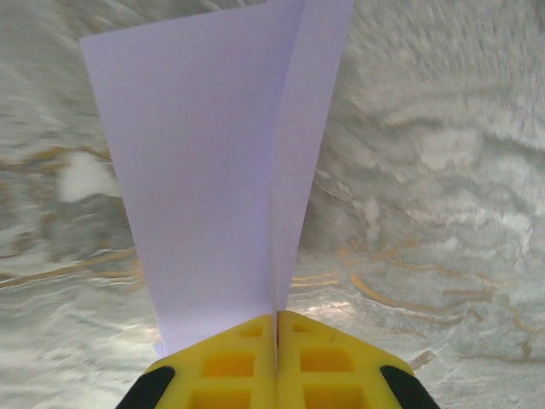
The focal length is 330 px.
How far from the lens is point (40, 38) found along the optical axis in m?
0.11

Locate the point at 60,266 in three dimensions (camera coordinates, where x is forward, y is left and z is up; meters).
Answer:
(0.123, 0.080, -0.023)

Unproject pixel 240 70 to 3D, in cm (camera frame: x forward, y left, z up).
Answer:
(11.5, 1.2, 4.7)

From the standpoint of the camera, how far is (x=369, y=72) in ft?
0.39

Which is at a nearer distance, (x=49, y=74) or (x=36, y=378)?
(x=49, y=74)

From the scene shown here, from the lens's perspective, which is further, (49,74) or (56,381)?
(56,381)

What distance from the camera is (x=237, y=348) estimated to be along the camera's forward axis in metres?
0.07

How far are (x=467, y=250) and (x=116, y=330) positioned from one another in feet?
0.47

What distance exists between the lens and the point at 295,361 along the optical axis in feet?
0.22

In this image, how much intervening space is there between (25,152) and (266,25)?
94mm

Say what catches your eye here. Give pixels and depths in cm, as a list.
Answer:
- lilac paper plane [213, 170]: 12.1 cm

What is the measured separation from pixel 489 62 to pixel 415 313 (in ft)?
0.33

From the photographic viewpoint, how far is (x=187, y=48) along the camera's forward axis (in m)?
0.11

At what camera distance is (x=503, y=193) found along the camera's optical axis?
13.0 cm

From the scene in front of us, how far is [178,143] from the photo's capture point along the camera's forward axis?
119mm

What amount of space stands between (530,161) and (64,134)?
173 mm

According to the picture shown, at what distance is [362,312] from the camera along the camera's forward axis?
0.14 metres
